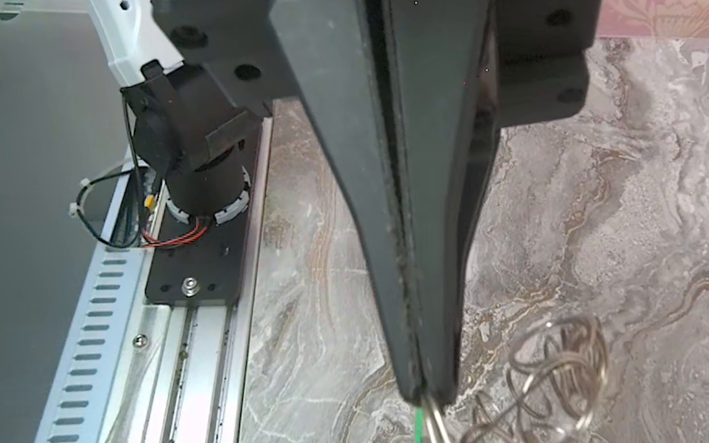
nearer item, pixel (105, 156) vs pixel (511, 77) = Pixel (511, 77).
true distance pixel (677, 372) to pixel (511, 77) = 380 mm.
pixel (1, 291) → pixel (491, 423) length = 382 mm.
